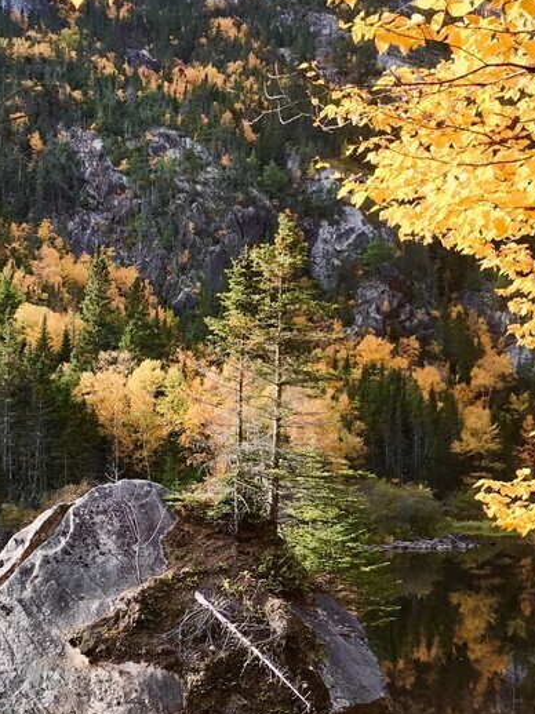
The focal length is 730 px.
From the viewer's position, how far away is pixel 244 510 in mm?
12977

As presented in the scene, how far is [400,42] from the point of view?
3.34 metres

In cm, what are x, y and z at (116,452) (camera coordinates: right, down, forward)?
(-970, 626, 4560)

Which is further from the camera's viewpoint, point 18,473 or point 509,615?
point 18,473

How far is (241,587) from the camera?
10.6 metres

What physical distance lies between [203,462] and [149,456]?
103 ft

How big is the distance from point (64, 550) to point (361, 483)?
38.5 meters

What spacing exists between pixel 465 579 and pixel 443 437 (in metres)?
34.3

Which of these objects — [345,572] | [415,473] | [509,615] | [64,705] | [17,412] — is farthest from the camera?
[415,473]

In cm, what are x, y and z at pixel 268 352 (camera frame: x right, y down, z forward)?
(-1, -1, 1456)

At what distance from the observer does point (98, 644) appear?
9.50m

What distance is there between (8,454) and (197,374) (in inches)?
1304

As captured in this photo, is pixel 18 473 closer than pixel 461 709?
No

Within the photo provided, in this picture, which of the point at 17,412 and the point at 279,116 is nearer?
the point at 279,116

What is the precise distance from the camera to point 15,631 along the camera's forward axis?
9.68 meters

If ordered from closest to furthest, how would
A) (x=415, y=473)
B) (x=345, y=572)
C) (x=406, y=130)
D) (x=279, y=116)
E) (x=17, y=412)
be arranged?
(x=406, y=130)
(x=279, y=116)
(x=345, y=572)
(x=17, y=412)
(x=415, y=473)

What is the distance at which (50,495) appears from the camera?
4259 cm

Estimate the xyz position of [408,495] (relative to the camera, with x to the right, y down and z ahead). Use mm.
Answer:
(9639, 9700, 49714)

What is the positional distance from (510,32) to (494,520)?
9.59 ft

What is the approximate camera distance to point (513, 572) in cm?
3717

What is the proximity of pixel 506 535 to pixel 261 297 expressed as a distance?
45557mm

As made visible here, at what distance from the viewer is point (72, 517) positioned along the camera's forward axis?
1128 cm

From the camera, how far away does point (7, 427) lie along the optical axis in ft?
147
